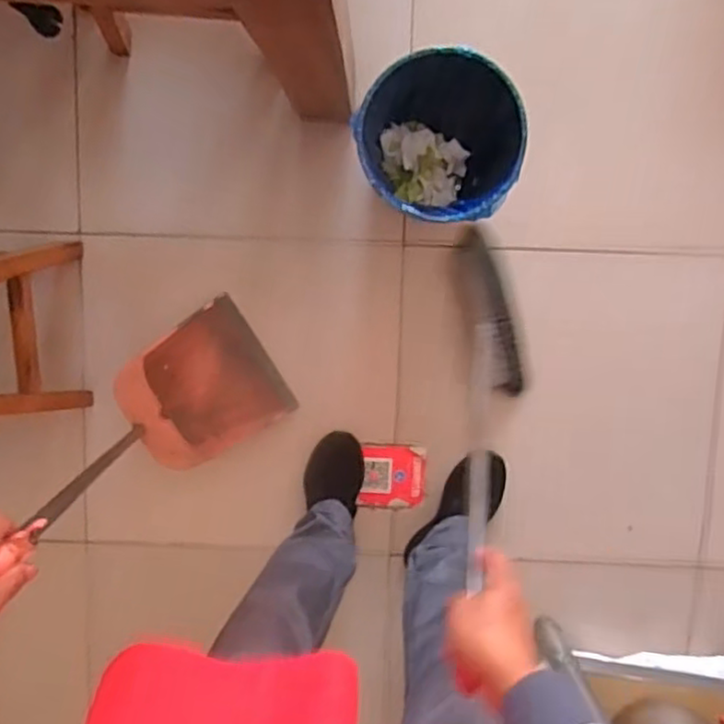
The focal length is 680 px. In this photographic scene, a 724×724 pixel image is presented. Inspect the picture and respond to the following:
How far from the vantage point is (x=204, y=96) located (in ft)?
4.061

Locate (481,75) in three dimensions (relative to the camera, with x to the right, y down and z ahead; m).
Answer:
(0.179, -0.429, 1.024)

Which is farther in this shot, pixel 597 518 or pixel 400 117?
pixel 597 518

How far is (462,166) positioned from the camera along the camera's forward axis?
1209 millimetres

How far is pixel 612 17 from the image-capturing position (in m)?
1.221

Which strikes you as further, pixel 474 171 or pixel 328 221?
pixel 328 221

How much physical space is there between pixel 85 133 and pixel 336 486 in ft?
2.681

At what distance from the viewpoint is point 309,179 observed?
50.02 inches

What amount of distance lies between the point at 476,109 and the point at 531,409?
1.853 feet

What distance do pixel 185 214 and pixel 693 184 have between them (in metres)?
0.953

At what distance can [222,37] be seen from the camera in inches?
47.65

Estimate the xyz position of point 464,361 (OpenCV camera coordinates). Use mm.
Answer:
(197, -1, 1309)

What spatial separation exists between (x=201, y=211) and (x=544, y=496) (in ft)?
2.795

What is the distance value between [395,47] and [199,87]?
364 mm

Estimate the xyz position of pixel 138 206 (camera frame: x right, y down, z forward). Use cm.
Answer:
(-42.2, -29.3, 128.9)

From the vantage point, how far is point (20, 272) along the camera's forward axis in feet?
3.661

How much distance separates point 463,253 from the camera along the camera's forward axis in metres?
1.272

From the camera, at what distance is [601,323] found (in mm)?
1247

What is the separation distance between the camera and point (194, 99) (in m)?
1.241

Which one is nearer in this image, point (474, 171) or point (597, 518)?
point (474, 171)

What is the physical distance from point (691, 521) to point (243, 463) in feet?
2.890
